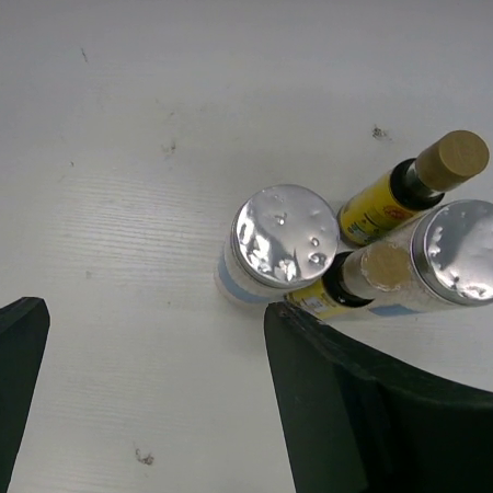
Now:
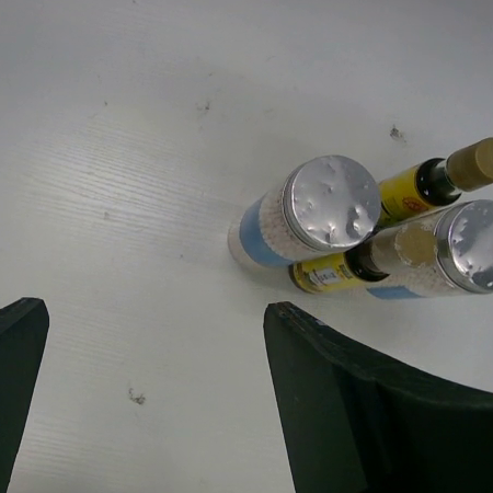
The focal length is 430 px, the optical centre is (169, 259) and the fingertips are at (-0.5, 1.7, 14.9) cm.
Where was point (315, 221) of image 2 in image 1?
[268, 259]
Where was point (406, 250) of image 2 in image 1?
[375, 274]
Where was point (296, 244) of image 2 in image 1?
[257, 285]
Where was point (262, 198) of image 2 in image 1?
[226, 237]
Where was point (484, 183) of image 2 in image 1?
[459, 181]
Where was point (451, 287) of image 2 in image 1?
[445, 302]
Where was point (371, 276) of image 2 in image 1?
[355, 302]
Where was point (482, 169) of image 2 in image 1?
[450, 167]
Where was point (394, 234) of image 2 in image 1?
[360, 259]
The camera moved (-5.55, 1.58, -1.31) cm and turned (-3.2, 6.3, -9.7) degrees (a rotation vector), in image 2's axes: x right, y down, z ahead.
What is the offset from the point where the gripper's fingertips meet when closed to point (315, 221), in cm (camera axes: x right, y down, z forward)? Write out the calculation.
In image 1: (268, 259)
Lens distortion: small
With the camera's turn undone = (268, 259) rotated by (3.2, -6.3, 9.7) degrees = (220, 248)
Parallax in x = 220 − 315 = -95 px
Pixels from centre = 220 − 169 = 51 px
Depth = (focal length × move right − pixels from centre × move ahead) ÷ parallax = (430 × (-5.55) − 51 × (-1.31)) ÷ (-95) = (-2386.5 − (-66.81)) ÷ (-95) = -2319.69 ÷ (-95) = 24.4 cm
Right of the camera = (x − centre x) × depth ÷ focal length = (315 − 169) × 24.4 ÷ 430 = 8.3 cm
Down from the camera = (y − centre y) × depth ÷ focal length = (221 − 259) × 24.4 ÷ 430 = -2.2 cm
Offset = (right, down, depth) − fingertips = (8.3, -2.2, 24.4) − (-0.5, 1.7, 14.9) = (8.8, -3.9, 9.5) cm
Between the fingers? no
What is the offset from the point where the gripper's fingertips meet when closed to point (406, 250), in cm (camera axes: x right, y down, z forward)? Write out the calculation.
In image 1: (375, 274)
Lens distortion: small
With the camera's turn undone = (375, 274) rotated by (3.2, -6.3, 9.7) degrees = (316, 279)
Parallax in x = 316 − 406 = -90 px
Pixels from centre = 316 − 169 = 147 px
Depth = (focal length × move right − pixels from centre × move ahead) ÷ parallax = (430 × (-5.55) − 147 × (-1.31)) ÷ (-90) = (-2386.5 − (-192.57)) ÷ (-90) = -2193.93 ÷ (-90) = 24.4 cm
Right of the camera ≈ 13.6 cm
Down from the camera ≈ -0.6 cm
Offset = (right, down, depth) − fingertips = (13.6, -0.6, 24.4) − (-0.5, 1.7, 14.9) = (14.1, -2.3, 9.5) cm
Between the fingers? no
